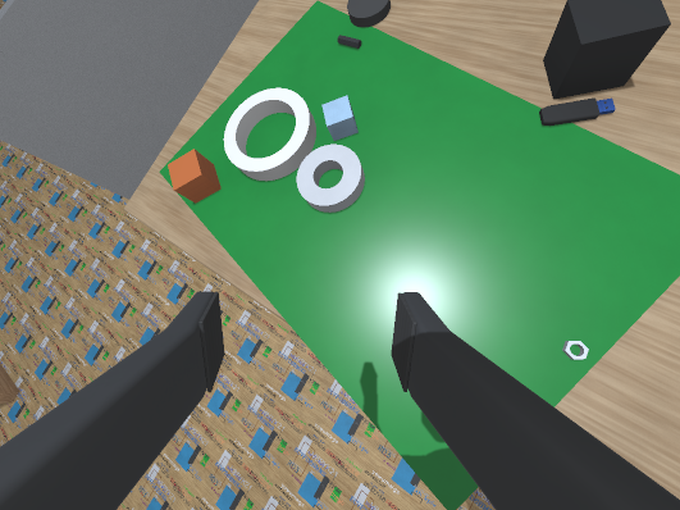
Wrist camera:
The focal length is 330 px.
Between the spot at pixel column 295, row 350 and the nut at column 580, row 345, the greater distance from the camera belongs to the spot at pixel column 295, row 350.
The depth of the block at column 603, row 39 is 25 centimetres.
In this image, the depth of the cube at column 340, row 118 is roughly 34 centimetres.
